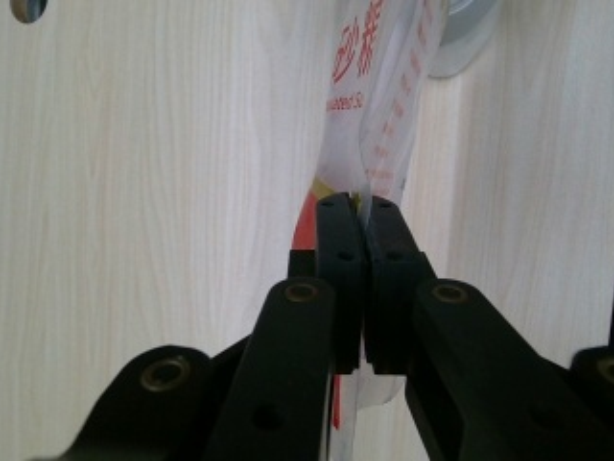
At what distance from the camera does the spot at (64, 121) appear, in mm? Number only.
403
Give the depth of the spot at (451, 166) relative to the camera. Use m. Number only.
0.29
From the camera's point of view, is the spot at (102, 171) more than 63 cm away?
No
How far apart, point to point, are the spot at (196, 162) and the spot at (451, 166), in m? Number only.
0.21
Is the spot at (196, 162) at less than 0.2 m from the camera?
No
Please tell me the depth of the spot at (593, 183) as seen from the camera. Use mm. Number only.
263
